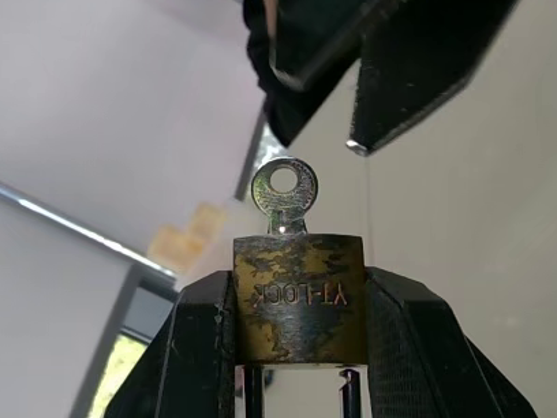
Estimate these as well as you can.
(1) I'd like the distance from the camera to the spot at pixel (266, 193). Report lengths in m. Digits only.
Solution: 0.106
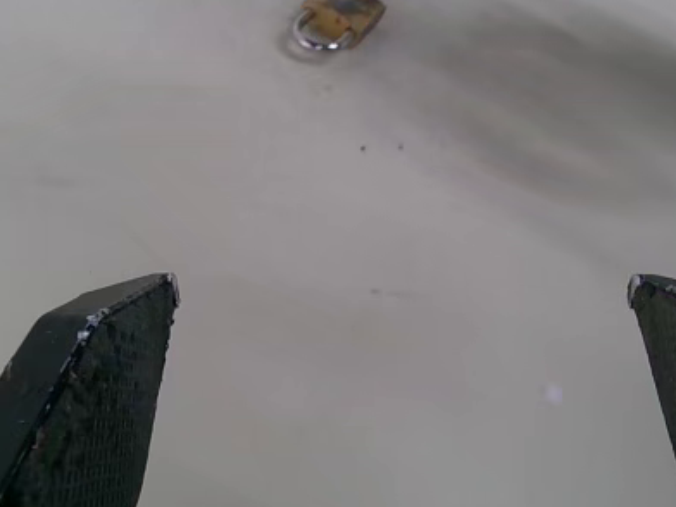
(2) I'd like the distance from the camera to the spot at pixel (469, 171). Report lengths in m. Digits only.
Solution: 0.215
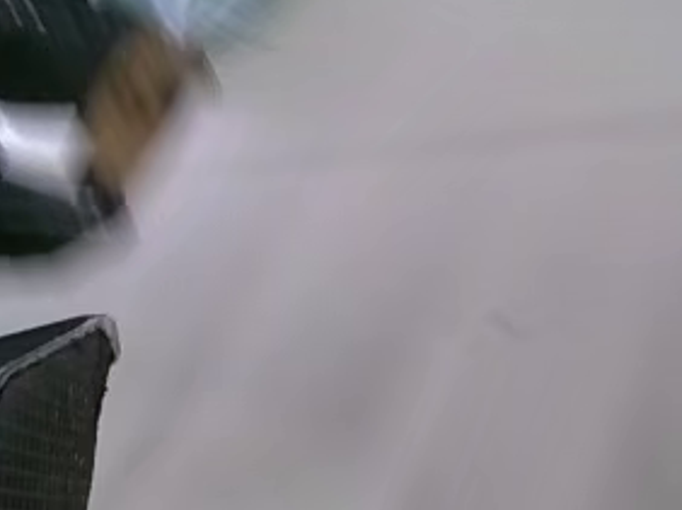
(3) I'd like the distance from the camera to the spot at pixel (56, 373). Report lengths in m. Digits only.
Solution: 0.083
